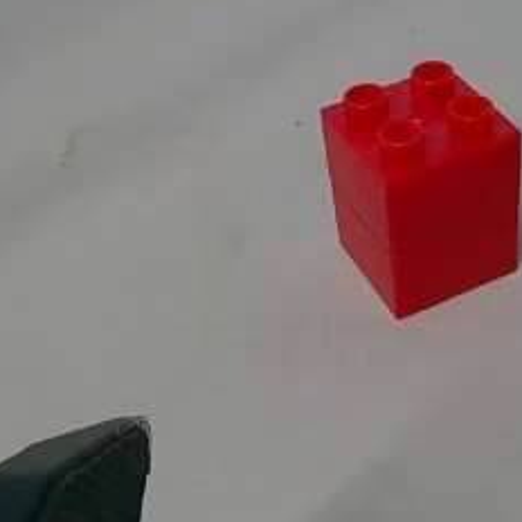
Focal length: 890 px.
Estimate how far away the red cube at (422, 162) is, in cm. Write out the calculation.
Actual size ≈ 4.4 cm
Edge pixels: (395, 84), (465, 288)
Apparent size = √((465 − 395)² + (288 − 84)²) = 216 px
Depth = focal length × actual size / apparent size = 890 × 4.4 / 216 = 18.1 cm
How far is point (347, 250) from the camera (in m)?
0.20
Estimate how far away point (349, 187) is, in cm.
18.2
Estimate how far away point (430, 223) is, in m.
0.17
